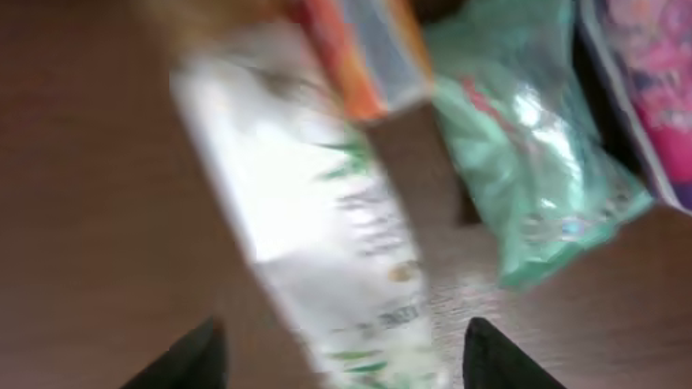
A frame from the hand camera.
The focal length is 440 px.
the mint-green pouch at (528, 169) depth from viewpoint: 17.4 centimetres
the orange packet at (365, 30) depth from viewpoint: 13.7 centimetres
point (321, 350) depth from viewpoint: 18.3 centimetres
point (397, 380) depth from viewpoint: 20.6 centimetres
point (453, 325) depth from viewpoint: 22.6 centimetres
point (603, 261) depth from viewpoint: 22.6 centimetres
